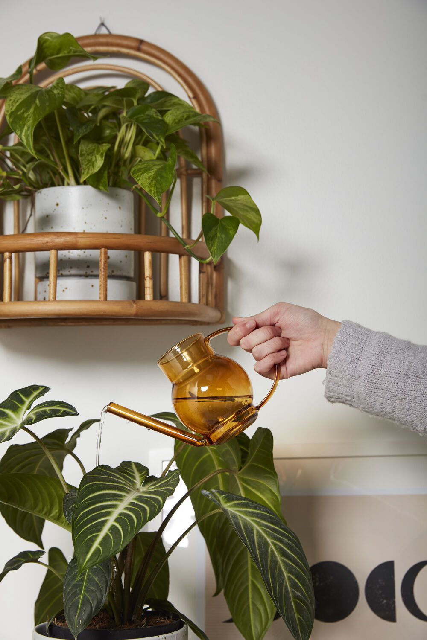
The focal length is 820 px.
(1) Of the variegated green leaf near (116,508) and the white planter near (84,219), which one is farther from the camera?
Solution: The white planter
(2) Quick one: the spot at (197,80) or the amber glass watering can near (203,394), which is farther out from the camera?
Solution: The spot at (197,80)
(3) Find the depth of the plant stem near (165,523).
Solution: 88.5 cm
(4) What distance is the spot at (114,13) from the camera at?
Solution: 117.4 cm
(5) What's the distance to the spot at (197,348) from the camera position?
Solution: 82.7 cm
